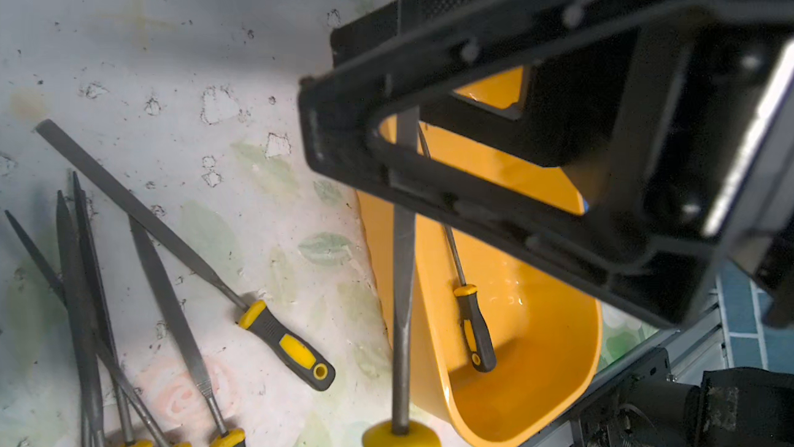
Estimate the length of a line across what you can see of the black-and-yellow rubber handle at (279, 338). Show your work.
Real size: about 6.0 cm
Edge pixels: (247, 310), (330, 383)
Size in the image = sqrt((330 - 247)^2 + (383 - 310)^2) = 111 px
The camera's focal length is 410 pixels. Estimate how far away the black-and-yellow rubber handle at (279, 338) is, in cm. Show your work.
Distance from the camera = focal length * real size / size in the image = 410 * 6.0 / 111 = 22.2 cm
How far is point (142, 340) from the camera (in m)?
0.195
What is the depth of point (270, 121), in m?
0.238
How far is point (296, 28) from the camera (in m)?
0.252
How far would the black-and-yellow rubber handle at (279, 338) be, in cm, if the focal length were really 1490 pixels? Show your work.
Distance from the camera = focal length * real size / size in the image = 1490 * 6.0 / 111 = 80.5 cm
